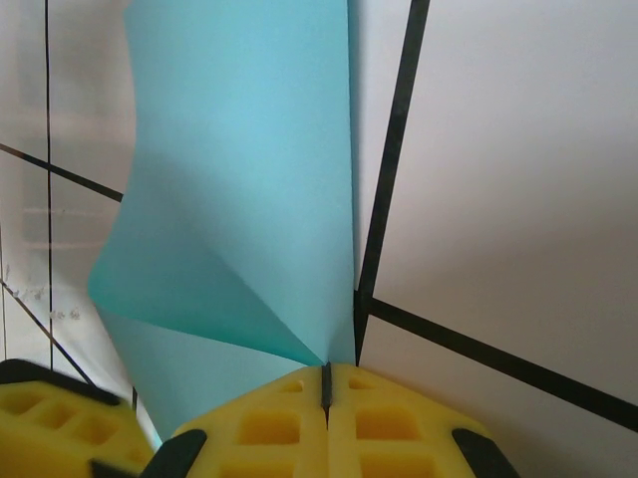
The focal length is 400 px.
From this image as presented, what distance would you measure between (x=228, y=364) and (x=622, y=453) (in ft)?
0.314

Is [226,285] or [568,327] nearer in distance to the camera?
[568,327]

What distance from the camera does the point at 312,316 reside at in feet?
0.317

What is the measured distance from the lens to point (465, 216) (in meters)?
0.073

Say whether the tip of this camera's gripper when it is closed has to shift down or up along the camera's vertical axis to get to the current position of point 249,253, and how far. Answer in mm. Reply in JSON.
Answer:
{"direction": "up", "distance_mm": 32}

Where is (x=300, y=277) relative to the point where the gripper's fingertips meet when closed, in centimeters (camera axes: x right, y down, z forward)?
(-0.7, -2.6, 0.5)

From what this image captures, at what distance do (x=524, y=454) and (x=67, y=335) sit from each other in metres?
0.225

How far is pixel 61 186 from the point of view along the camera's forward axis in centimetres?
19.7

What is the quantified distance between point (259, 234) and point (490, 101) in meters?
0.063

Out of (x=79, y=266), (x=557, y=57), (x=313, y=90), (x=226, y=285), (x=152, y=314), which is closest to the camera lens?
(x=557, y=57)

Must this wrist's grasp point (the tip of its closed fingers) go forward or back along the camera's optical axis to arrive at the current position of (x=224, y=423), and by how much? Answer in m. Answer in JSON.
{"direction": "back", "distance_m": 0.027}

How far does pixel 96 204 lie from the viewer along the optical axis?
0.173 m

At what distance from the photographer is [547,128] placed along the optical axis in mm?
63

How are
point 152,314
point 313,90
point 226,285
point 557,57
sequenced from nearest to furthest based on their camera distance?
point 557,57 → point 313,90 → point 226,285 → point 152,314

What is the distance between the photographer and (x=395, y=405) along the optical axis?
0.231 ft

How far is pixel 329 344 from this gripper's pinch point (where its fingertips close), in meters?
0.010

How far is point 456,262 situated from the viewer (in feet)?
0.245

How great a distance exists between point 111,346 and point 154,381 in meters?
0.040

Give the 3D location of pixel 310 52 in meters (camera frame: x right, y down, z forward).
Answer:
(-0.002, -0.043, 0.089)

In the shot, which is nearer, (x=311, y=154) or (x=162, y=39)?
(x=311, y=154)

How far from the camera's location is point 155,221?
140 mm

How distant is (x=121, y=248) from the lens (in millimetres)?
160

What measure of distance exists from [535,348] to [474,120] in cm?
4.1

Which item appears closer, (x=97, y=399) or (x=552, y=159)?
(x=552, y=159)

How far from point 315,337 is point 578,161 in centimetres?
6.5

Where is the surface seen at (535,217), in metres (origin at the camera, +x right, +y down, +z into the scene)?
(0.036, -0.004, 0.065)

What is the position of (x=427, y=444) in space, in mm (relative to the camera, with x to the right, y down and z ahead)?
(16, 30, 59)
